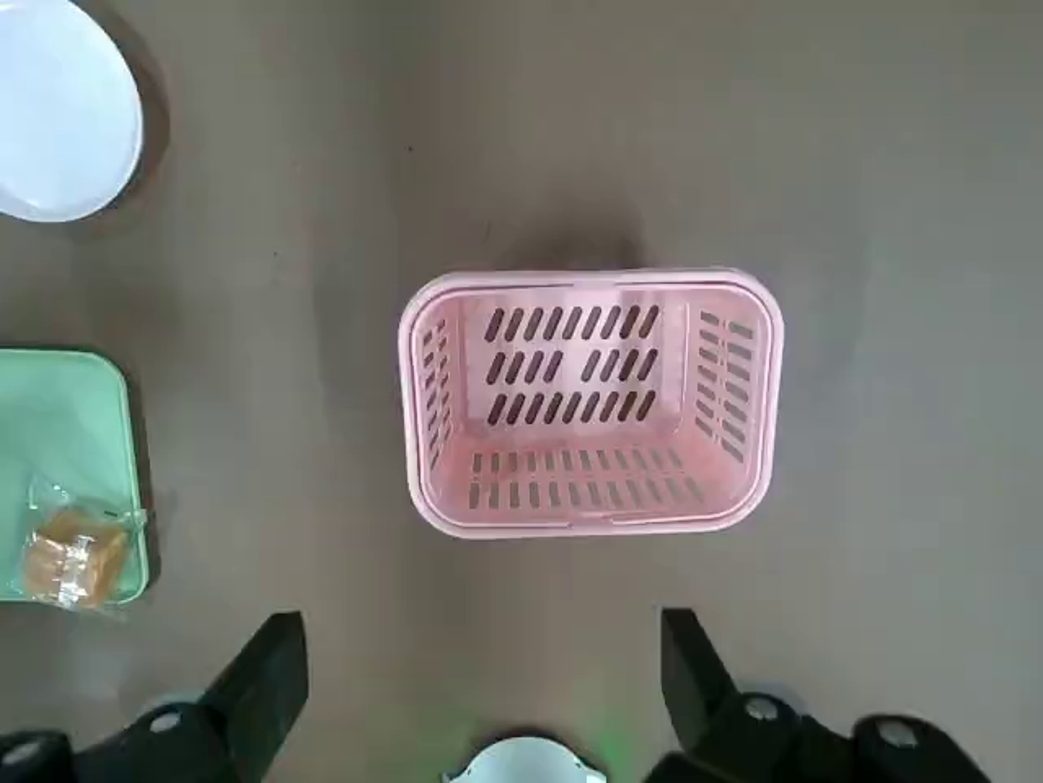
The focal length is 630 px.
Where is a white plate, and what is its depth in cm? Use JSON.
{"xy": [70, 101], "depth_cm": 53.2}
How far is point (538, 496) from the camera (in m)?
0.523
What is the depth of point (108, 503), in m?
0.634
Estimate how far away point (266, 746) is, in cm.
12.0
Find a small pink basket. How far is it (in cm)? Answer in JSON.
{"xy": [598, 403], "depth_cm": 61.7}
